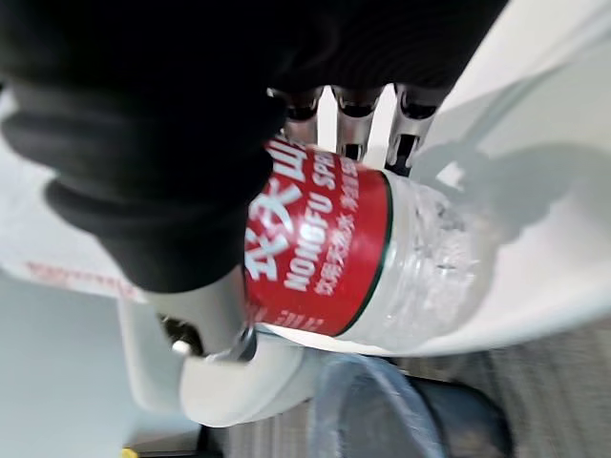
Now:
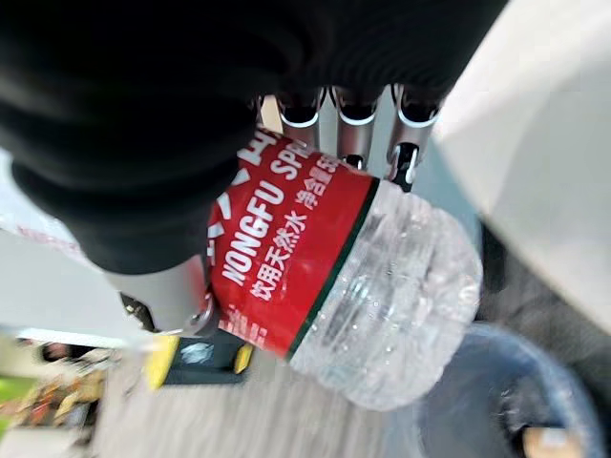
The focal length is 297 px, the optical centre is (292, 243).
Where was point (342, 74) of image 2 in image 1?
on the gripper
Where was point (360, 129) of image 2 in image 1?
on the gripper
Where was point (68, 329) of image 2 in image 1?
out of view
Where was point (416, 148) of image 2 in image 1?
on the gripper
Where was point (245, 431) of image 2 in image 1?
out of view
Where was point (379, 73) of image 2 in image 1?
on the gripper
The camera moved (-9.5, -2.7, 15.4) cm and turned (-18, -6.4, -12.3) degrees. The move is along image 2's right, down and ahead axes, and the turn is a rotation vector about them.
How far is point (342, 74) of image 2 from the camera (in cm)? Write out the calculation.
In image 1: it moves with the camera, so can't triangulate
Depth ≈ 6.0 cm
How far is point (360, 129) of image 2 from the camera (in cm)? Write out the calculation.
In image 1: it moves with the camera, so can't triangulate
Depth ≈ 11.6 cm
